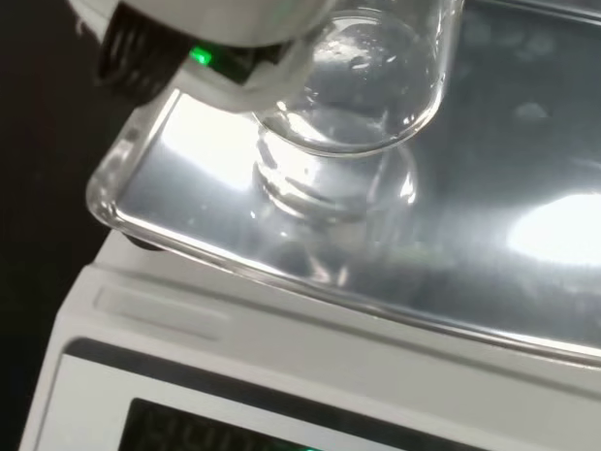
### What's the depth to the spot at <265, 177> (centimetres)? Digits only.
18.9

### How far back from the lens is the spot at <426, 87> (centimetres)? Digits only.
21.3

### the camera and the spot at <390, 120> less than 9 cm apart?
No.

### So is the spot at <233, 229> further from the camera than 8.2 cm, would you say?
Yes.

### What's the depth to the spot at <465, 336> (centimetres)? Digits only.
16.1

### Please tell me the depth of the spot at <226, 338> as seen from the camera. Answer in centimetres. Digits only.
17.6

